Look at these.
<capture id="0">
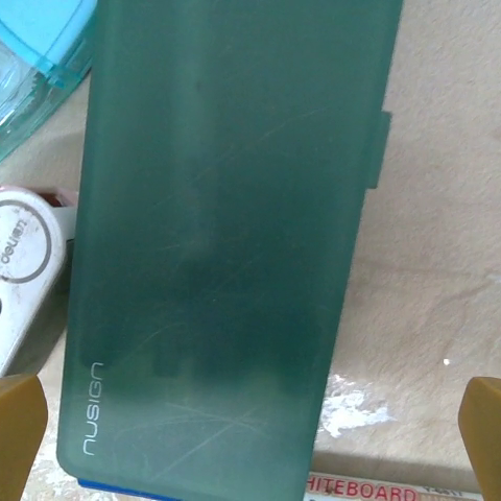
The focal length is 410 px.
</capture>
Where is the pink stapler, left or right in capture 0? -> Left.
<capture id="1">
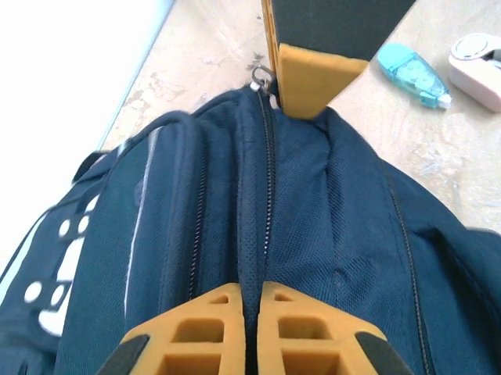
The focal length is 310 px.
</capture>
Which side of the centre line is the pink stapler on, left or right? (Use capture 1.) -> Right.
